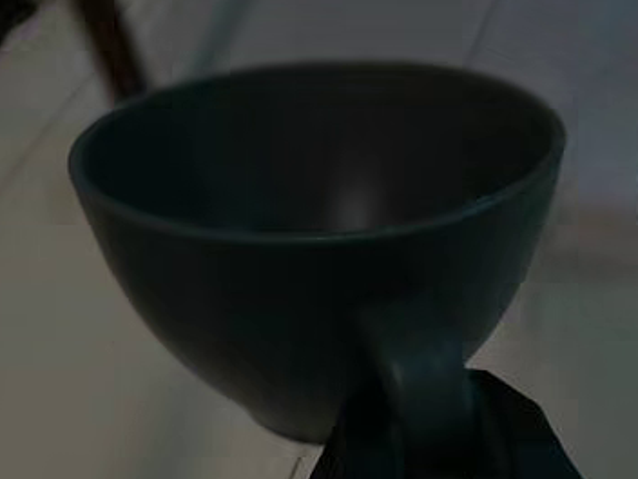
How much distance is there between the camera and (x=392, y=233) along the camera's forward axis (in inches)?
3.80

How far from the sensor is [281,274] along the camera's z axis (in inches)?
3.83

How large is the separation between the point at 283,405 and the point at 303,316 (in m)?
0.03

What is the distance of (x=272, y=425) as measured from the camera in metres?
0.14

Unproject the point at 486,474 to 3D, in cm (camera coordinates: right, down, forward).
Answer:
(2.1, 2.9, 8.8)

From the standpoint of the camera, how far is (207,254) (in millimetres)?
100

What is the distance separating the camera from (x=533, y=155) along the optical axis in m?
0.14

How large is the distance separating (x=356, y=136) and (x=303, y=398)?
0.08 m

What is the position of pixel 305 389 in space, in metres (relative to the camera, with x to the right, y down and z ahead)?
(-0.002, 0.024, 0.115)

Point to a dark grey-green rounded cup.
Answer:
[319,231]

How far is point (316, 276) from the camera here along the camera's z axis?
0.319 feet

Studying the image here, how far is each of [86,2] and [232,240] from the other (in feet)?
2.53

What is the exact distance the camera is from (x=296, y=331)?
104 mm

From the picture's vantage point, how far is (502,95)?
0.500 feet
